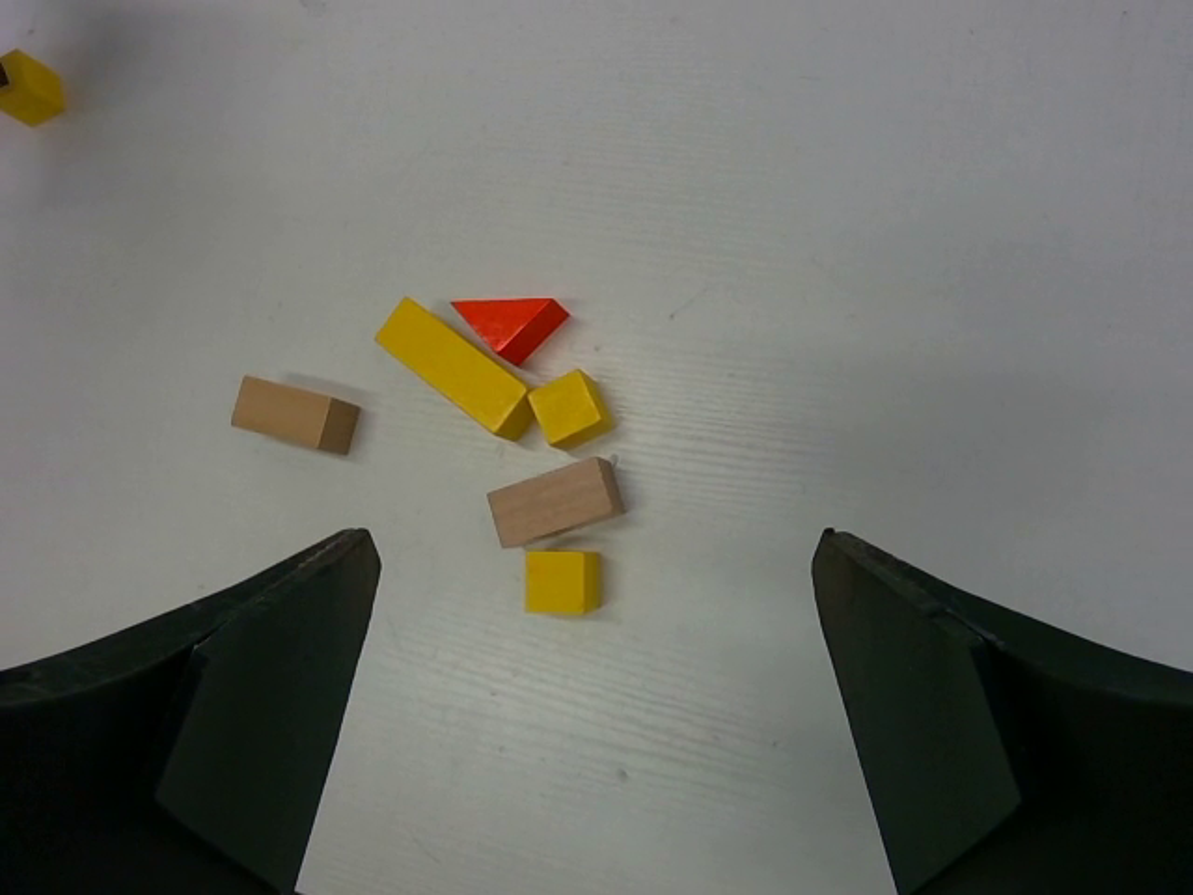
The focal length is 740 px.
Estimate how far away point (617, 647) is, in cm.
30.8
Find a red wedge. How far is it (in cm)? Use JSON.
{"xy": [511, 323], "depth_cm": 31.1}
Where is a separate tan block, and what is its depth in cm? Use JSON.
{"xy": [295, 414], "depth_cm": 33.3}
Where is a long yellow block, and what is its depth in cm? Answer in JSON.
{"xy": [453, 368], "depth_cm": 31.6}
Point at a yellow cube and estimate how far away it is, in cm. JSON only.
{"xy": [567, 407], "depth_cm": 30.1}
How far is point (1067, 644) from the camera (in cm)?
8.5
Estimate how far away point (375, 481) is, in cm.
34.5
